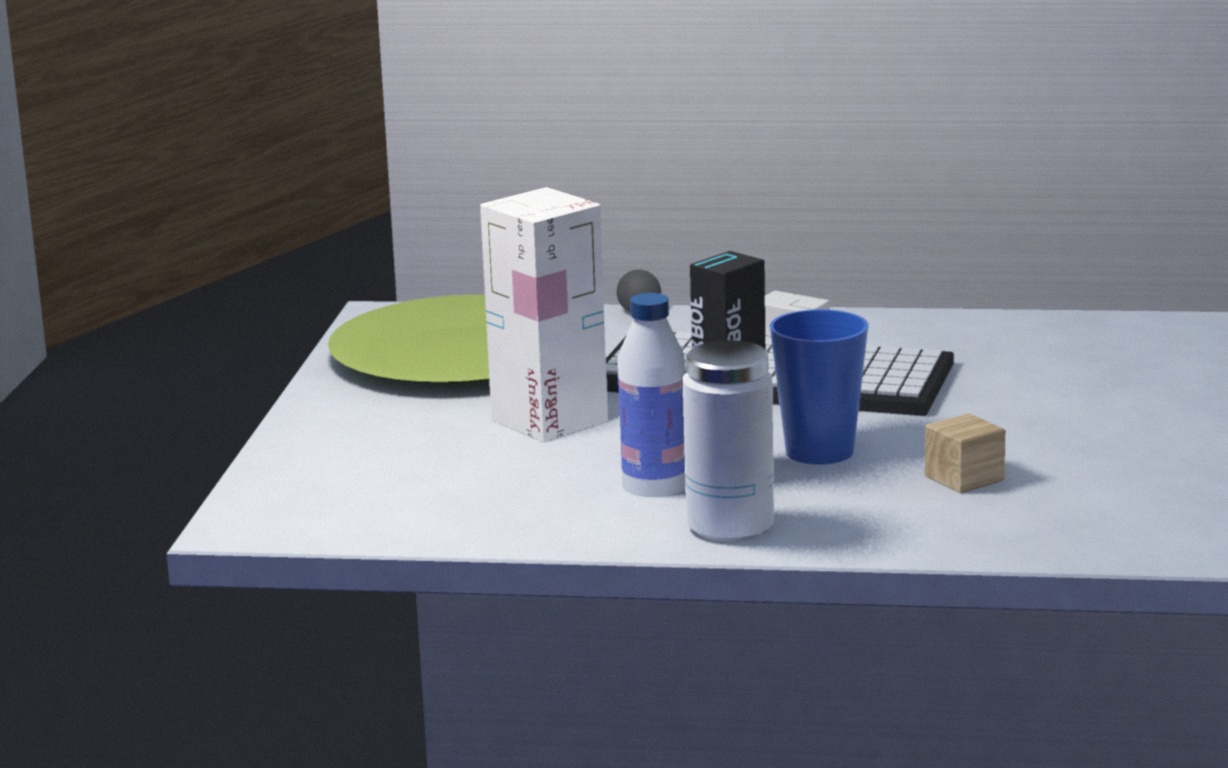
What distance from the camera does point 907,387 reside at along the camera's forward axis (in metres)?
2.205

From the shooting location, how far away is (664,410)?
2016 mm

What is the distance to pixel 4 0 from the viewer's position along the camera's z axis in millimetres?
4874

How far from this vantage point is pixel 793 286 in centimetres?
272.5

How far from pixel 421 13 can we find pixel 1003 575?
3.492 ft

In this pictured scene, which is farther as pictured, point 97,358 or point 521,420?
point 97,358

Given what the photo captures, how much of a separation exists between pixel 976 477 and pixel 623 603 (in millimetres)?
912

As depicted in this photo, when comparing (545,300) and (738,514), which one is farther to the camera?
(545,300)

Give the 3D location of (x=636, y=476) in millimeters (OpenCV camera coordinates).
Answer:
(18, 73, 2039)

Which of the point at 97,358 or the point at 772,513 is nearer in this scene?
the point at 772,513

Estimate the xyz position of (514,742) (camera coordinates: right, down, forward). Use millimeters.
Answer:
(-114, 412, 2963)

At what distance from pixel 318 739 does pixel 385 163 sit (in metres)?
2.595

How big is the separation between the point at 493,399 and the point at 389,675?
1.641m

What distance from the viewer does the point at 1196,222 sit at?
2643 millimetres

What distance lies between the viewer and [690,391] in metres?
1.923

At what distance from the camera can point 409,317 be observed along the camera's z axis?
7.998ft

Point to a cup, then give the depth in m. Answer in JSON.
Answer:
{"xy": [819, 381], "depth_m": 2.059}

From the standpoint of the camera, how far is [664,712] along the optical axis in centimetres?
292.3

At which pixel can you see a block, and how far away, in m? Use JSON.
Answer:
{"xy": [964, 452], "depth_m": 2.015}
